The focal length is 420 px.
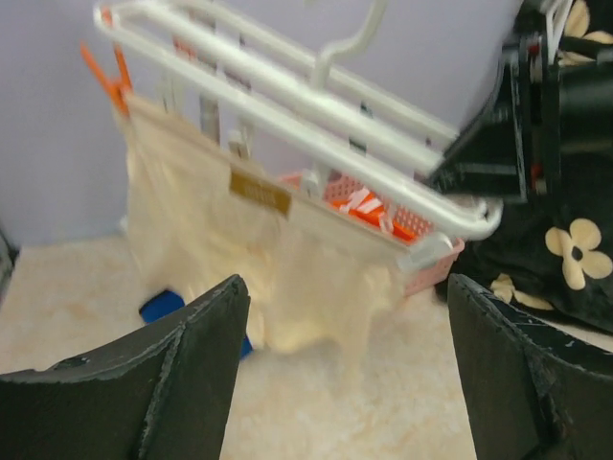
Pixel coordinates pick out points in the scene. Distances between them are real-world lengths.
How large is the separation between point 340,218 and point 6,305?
55.0 centimetres

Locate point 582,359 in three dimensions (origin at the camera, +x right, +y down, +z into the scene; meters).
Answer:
(0.050, 0.024, 0.070)

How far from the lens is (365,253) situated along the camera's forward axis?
1.069 ft

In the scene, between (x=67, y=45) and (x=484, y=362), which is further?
(x=67, y=45)

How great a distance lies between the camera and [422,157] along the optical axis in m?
0.323

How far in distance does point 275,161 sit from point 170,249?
0.396 metres

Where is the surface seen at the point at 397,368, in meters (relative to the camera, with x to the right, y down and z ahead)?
(0.123, 0.188, 0.552)

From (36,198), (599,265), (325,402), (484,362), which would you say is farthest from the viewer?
(36,198)

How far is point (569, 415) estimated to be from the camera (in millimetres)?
61

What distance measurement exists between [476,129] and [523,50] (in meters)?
0.059

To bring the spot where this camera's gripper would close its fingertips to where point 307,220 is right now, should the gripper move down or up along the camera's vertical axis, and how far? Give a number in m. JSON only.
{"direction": "up", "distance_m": 0.026}

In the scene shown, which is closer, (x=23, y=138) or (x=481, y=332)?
(x=481, y=332)

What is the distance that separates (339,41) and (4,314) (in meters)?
0.634

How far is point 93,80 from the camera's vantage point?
620 millimetres

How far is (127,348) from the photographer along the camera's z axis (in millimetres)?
87

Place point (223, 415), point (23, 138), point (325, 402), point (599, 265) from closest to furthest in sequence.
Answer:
point (223, 415) < point (325, 402) < point (599, 265) < point (23, 138)

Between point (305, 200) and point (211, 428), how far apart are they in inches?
8.82

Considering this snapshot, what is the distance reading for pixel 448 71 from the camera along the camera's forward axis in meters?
0.749

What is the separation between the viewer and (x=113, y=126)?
665mm

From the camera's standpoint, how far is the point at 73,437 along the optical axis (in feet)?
0.202

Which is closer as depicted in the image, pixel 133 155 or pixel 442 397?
pixel 133 155

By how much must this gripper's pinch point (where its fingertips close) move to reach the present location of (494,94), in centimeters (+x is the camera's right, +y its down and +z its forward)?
(10.9, -10.9, 11.3)

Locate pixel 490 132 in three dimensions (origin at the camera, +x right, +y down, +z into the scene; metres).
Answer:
(0.128, -0.067, 0.275)

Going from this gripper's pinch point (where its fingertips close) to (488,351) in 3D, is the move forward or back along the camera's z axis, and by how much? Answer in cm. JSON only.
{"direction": "back", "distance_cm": 4.9}

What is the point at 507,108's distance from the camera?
260 mm

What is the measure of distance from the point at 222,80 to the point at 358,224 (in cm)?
14.4

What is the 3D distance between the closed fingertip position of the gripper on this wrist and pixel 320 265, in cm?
20.8
